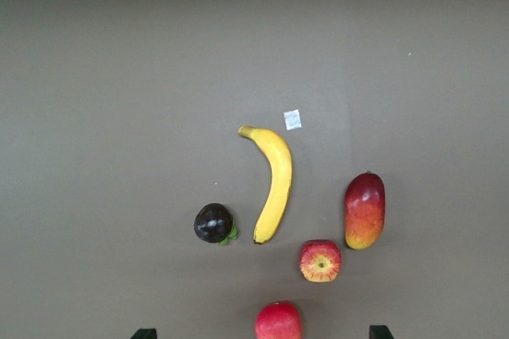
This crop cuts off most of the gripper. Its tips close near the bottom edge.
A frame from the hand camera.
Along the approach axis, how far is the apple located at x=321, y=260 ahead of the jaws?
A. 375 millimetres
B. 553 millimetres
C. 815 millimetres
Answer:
A
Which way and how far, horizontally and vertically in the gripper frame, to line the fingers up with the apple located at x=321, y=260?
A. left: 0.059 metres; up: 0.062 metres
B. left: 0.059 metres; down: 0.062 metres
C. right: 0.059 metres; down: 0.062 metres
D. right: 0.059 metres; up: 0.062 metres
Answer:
C
